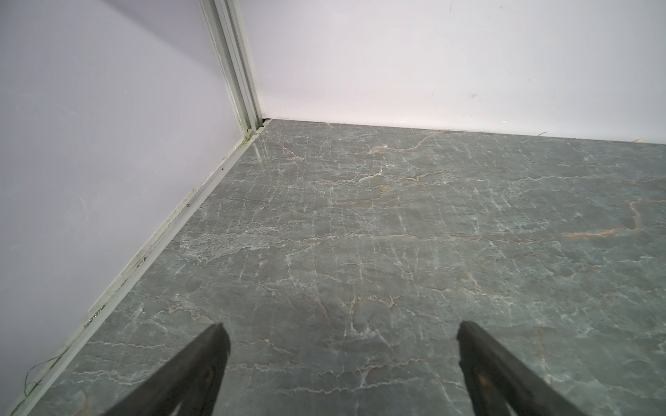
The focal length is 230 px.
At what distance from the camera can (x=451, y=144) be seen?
1.167 feet

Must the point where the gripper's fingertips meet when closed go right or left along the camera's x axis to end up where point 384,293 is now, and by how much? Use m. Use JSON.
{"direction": "right", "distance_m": 0.041}

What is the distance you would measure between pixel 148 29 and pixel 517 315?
0.49 metres

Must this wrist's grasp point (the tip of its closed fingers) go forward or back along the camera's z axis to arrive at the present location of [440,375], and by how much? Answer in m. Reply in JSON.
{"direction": "forward", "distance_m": 0.066}

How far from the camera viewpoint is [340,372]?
0.544 ft

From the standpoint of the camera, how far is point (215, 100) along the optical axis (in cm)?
40.8

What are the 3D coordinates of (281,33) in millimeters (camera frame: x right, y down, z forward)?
(-90, -265, 386)

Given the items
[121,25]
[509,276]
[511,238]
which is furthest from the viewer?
[121,25]

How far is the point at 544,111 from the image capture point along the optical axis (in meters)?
0.37

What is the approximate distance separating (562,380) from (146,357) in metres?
0.30

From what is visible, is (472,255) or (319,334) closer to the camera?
(319,334)

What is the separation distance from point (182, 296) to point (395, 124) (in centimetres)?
37.5

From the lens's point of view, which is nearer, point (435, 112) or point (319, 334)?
point (319, 334)

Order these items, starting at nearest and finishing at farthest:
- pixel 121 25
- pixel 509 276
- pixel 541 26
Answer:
1. pixel 509 276
2. pixel 121 25
3. pixel 541 26

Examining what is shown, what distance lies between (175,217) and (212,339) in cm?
29.2

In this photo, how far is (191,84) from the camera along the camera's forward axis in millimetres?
362

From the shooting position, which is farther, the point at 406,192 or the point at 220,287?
the point at 406,192

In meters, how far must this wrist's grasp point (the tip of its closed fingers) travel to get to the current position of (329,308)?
0.11

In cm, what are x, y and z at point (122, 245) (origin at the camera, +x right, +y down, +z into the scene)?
(-25.3, 4.4, 27.5)

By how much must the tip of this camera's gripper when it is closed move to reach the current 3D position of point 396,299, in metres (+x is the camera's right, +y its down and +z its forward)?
(0.052, 0.025, 0.104)

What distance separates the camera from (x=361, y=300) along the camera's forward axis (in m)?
0.20

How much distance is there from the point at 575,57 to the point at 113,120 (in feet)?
1.98

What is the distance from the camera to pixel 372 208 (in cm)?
27.3

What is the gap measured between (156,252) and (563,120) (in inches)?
23.30

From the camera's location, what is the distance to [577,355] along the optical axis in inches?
6.49

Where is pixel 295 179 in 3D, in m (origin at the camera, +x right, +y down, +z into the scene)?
(-0.056, -0.033, 0.317)

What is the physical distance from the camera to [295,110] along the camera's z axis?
0.46 m
